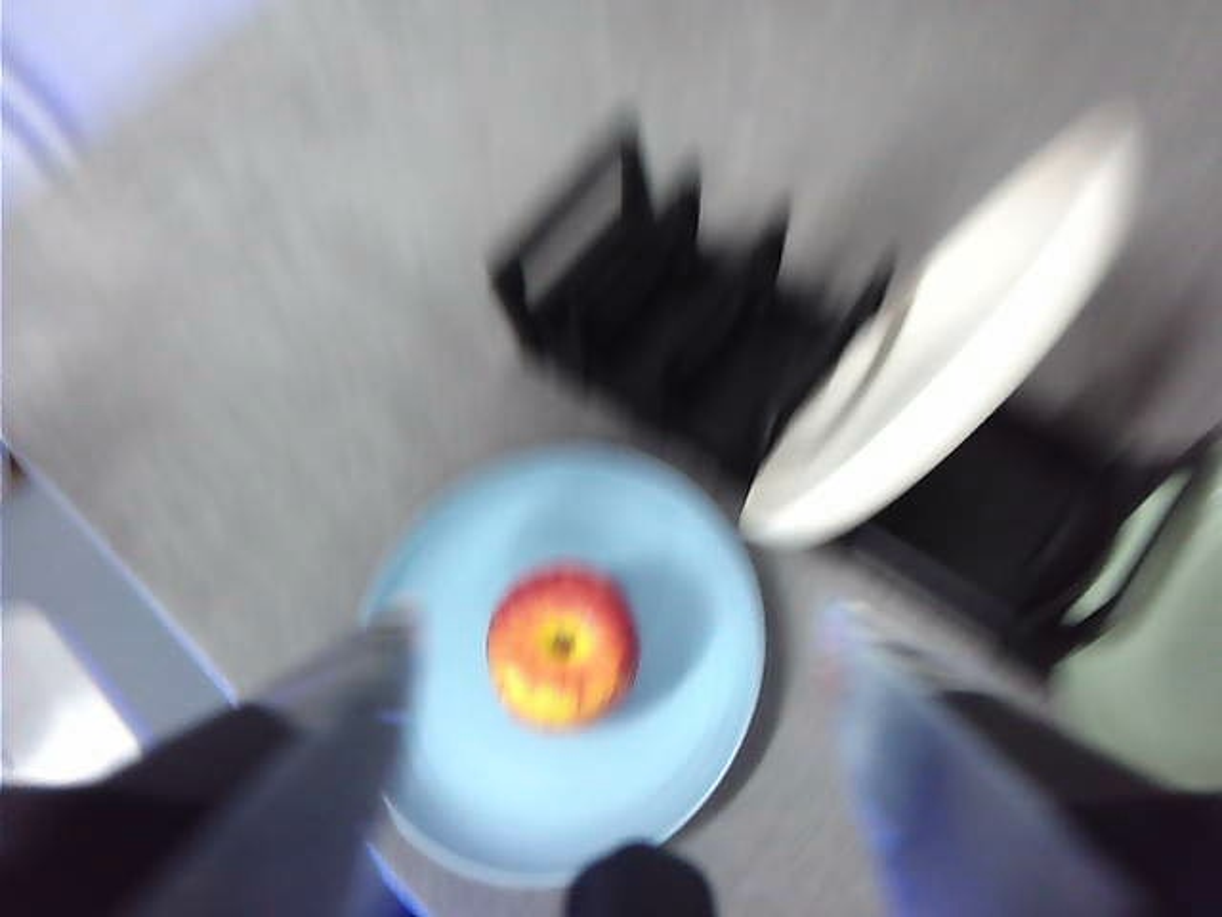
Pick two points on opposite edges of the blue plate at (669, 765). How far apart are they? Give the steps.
True span ~ 19.8 cm
Edge pixels: (546, 451), (594, 859)
Apparent span = sqrt((594 - 546)**2 + (859 - 451)**2) = 411 px
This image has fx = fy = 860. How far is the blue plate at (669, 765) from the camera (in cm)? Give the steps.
Distance = focal length * true span / apparent span = 860 * 19.8 / 411 = 41.4 cm
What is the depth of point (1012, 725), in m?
0.09
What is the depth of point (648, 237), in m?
0.46
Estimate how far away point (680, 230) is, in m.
0.48
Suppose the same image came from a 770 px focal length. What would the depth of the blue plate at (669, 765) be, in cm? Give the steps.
Distance = focal length * true span / apparent span = 770 * 19.8 / 411 = 37.1 cm
